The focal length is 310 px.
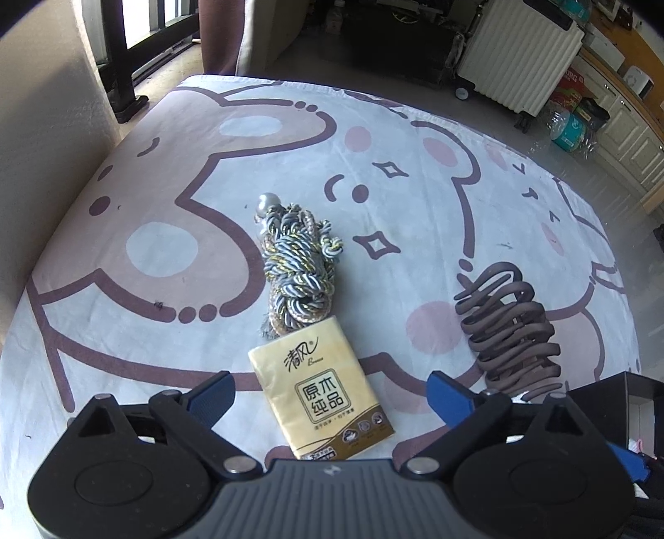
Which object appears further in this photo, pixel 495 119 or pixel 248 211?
pixel 495 119

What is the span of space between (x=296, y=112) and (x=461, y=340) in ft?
0.962

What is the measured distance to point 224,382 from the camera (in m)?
0.124

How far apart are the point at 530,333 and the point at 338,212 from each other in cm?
17.4

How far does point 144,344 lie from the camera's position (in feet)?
0.575

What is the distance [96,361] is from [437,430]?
234 mm

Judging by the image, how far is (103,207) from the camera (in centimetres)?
21.6

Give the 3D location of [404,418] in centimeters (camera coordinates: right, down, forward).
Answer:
(4.6, 7.4, 18.3)

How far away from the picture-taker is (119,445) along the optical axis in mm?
57

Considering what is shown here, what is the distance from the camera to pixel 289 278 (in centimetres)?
17.8

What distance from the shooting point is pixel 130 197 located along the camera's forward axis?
8.82 inches

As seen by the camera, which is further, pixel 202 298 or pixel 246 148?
pixel 246 148

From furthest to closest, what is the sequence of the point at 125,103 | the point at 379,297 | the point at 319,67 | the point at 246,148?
the point at 319,67 → the point at 125,103 → the point at 246,148 → the point at 379,297

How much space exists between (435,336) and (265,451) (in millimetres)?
138

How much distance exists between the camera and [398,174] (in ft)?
0.941

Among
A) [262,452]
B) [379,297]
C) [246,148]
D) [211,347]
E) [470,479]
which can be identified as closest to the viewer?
[470,479]

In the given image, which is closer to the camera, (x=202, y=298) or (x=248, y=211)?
(x=202, y=298)

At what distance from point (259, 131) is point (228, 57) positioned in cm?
24.0

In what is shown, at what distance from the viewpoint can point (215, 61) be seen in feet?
1.227

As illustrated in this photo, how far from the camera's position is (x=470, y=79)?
31.15 inches

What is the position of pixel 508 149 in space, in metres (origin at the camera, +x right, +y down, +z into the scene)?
(0.262, -0.225, 0.362)

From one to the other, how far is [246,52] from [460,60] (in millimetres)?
844

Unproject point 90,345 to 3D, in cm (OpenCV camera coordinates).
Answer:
(-16.8, 3.1, 16.7)
